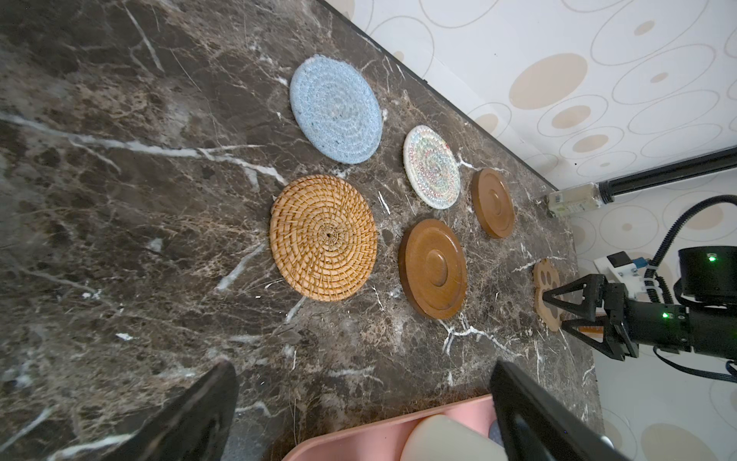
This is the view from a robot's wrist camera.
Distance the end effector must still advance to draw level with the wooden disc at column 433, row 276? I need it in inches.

~7.3 inches.

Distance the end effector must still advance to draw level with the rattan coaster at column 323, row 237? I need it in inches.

~5.5 inches.

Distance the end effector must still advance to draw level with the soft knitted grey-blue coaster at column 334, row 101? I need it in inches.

~8.9 inches.

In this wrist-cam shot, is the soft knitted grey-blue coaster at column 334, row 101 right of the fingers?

No.

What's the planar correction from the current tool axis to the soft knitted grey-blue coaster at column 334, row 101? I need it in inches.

1.1 inches left / 3.1 inches up.

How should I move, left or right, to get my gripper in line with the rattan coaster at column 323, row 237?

Left.

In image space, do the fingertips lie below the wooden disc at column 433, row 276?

Yes.

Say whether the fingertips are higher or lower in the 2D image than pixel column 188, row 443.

Higher.

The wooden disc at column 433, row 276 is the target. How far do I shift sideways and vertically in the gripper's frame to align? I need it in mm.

83 millimetres right / 92 millimetres down.

